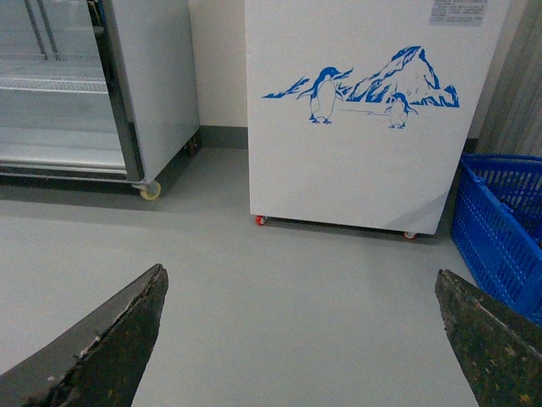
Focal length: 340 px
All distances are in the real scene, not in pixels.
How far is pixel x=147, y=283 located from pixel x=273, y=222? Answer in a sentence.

Measured in 3D, the distance from pixel x=147, y=283 to pixel x=273, y=222 is 926mm.

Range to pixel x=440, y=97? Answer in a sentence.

From where the picture was taken, pixel x=440, y=97 is about 708mm away.

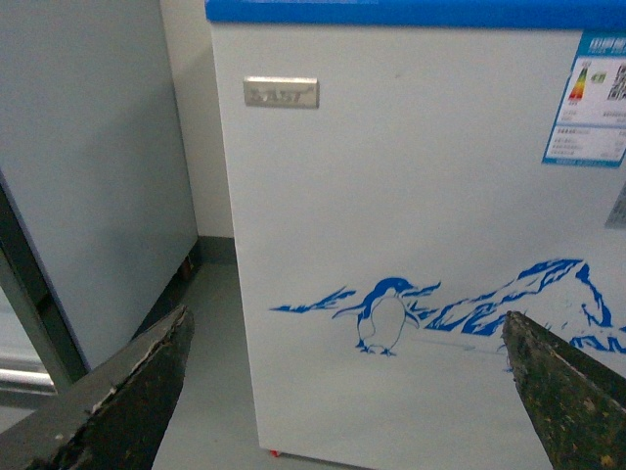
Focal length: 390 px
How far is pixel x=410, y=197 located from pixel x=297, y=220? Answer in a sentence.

Measured in 3D, the distance from pixel x=410, y=197 to pixel x=297, y=220 is 123mm.

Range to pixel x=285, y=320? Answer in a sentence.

From where the picture was taken, pixel x=285, y=320 is about 516mm away.

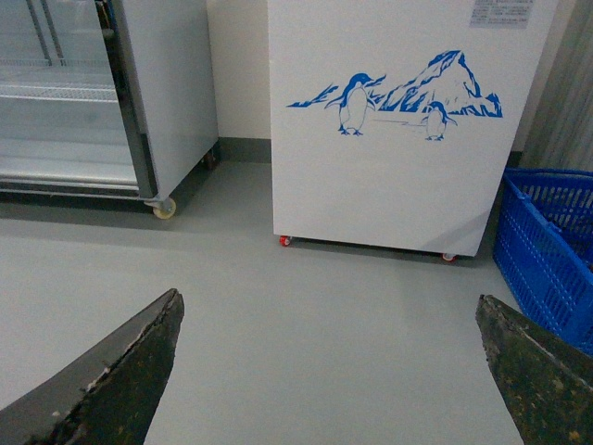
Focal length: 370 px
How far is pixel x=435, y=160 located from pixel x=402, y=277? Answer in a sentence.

Measured in 3D, the distance from pixel x=435, y=160 to pixel x=402, y=277 is 294mm.

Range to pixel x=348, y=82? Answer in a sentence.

From where the picture was taken, pixel x=348, y=82 is about 729mm away.

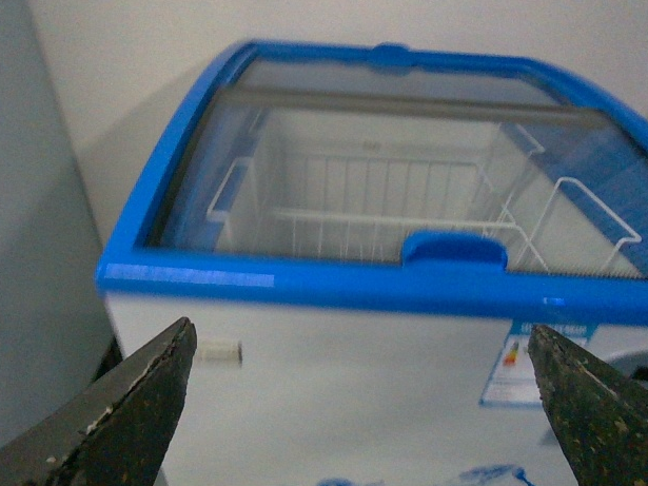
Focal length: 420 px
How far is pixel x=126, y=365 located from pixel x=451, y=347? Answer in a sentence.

Measured in 3D, the distance from pixel x=126, y=365 to pixel x=451, y=347 is 289mm.

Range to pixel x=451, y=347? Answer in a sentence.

From where the picture was taken, pixel x=451, y=347 is about 326mm away.

